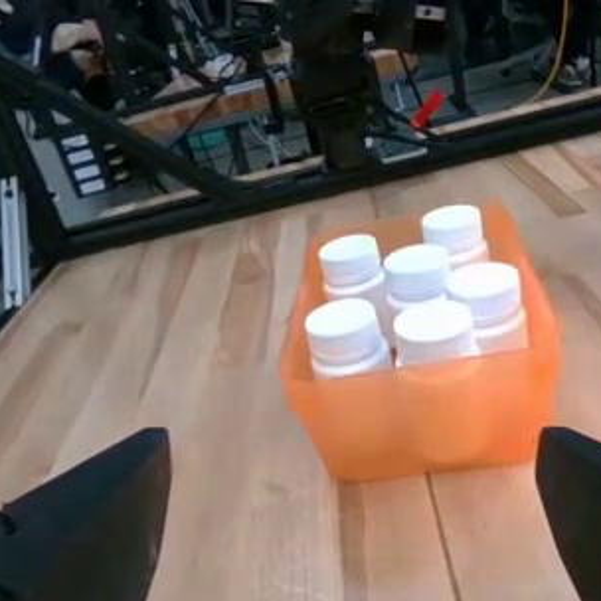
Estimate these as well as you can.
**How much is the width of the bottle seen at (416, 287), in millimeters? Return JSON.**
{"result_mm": 31}

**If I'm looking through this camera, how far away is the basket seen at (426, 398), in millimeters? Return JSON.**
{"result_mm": 280}

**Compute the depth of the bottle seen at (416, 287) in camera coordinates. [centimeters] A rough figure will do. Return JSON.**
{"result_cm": 31}

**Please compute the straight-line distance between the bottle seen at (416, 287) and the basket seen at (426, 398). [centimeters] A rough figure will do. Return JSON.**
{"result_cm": 6}

